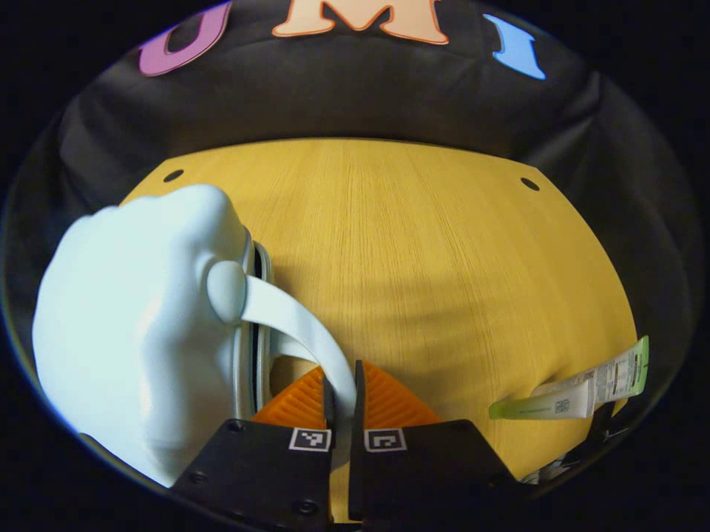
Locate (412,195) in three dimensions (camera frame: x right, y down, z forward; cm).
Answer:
(8.2, -11.5, 31.8)

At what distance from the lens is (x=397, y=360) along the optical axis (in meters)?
0.181

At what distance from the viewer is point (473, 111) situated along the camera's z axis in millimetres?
400

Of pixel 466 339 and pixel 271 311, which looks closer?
pixel 271 311

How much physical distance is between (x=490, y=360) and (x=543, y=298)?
0.418 ft

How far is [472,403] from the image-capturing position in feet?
0.507

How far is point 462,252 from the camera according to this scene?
257 mm

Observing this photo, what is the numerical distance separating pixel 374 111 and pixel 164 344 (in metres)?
0.556

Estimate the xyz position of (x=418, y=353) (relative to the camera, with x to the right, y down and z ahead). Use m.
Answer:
(0.055, 0.085, 0.185)

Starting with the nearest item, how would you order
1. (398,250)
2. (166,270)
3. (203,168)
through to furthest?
(166,270), (398,250), (203,168)

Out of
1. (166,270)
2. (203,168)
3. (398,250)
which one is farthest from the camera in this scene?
(203,168)

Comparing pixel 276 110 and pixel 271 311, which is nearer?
pixel 271 311

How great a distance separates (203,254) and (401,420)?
0.134 metres

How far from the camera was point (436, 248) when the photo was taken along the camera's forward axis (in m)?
0.258

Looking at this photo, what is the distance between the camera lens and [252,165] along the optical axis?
36.5 centimetres

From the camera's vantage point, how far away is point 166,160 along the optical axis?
0.420 metres

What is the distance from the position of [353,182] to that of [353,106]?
0.849 ft

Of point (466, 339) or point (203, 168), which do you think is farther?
point (203, 168)

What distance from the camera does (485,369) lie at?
6.87 inches

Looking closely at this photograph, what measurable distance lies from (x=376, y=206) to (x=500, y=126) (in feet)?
1.651

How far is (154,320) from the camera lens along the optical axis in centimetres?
7.8

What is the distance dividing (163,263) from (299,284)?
14.0 centimetres

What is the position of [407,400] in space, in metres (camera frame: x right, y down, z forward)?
(0.026, 0.074, 0.096)
